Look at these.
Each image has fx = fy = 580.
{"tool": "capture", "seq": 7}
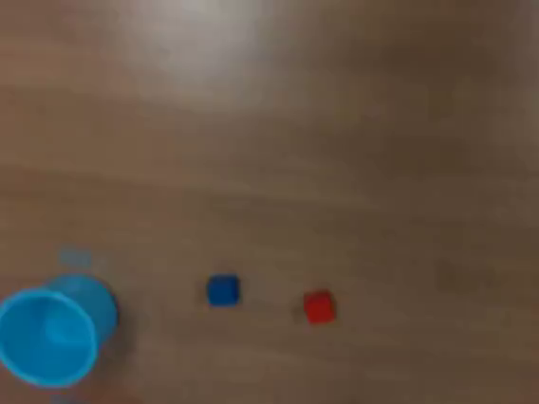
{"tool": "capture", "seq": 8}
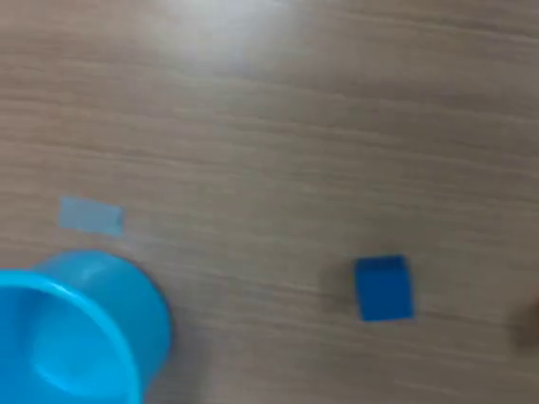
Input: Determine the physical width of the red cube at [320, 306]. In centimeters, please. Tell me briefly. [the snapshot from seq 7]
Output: Approximately 3.3 centimetres.
